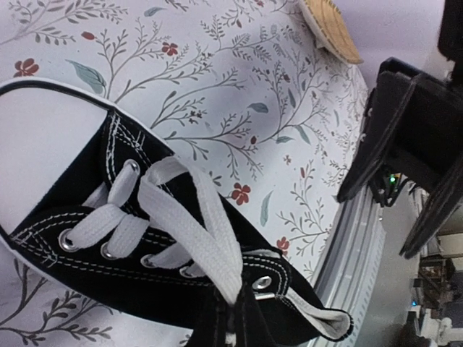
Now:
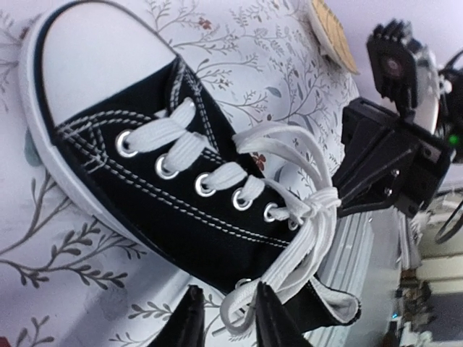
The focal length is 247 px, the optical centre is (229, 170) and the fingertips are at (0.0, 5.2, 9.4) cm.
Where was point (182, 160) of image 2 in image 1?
[124, 247]
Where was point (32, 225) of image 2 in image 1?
[22, 298]
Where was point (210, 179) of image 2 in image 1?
[154, 259]
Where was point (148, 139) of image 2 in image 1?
[87, 234]
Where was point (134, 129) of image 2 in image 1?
[71, 228]
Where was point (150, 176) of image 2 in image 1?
[99, 260]
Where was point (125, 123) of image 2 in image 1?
[61, 225]
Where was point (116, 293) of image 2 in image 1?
[105, 344]
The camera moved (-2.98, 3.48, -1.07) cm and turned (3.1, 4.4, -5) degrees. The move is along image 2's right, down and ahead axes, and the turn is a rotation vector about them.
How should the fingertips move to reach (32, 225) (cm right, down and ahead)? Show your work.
Same point in image 1: (22, 298)
Lens distortion: too large to triangulate
Estimated depth ≈ 8.0 cm
Right of the camera ≈ -8.4 cm
Down from the camera ≈ 2.3 cm
From the fingertips = (right, down, depth) - fingertips = (-8.4, 2.3, 8.0) - (0.0, 5.2, 9.4) = (-8.4, -2.9, -1.4) cm
Between the fingers? no
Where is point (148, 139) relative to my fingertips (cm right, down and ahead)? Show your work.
Same point in image 1: (87, 234)
Lens distortion: too large to triangulate
Estimated depth ≈ 8.3 cm
Right of the camera = (x - centre x) × depth / focal length = (148 - 229) × 8.3 / 247 = -2.7 cm
Down from the camera = (y - centre y) × depth / focal length = (139 - 170) × 8.3 / 247 = -1.0 cm
From the fingertips = (right, down, depth) - fingertips = (-2.7, -1.0, 8.3) - (0.0, 5.2, 9.4) = (-2.7, -6.2, -1.1) cm
Between the fingers? no
